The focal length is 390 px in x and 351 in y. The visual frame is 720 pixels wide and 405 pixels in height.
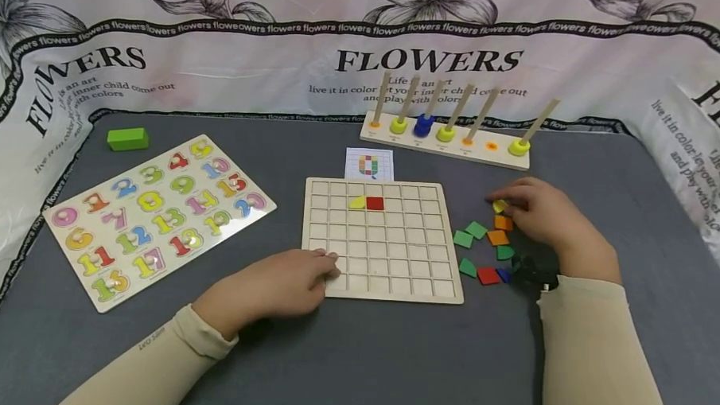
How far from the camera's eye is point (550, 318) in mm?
509

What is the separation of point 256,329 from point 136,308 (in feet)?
0.56

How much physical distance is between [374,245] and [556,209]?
243mm

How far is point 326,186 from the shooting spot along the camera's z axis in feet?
2.09

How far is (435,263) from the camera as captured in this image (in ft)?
1.92

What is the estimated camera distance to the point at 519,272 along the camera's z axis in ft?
1.87

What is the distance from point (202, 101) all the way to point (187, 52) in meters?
0.11

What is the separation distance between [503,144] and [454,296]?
33.1 centimetres

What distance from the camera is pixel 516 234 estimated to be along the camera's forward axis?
628 millimetres

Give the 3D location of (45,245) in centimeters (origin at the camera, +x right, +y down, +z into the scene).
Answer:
(-46.6, 7.2, 50.7)

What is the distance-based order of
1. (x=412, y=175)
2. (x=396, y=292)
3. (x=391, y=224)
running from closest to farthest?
(x=396, y=292) < (x=391, y=224) < (x=412, y=175)

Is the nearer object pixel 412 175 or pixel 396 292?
pixel 396 292

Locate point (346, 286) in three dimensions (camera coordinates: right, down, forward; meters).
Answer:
(-0.019, 0.129, 0.544)

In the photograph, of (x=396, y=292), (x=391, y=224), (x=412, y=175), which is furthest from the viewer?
(x=412, y=175)

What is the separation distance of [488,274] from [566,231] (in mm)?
115

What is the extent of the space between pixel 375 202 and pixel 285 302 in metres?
0.27

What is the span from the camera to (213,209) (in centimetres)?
58.3

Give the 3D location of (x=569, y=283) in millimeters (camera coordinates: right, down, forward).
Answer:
(242, 105, 502)

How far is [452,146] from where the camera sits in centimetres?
71.3

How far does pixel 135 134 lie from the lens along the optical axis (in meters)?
0.62

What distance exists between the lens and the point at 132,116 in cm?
69.6
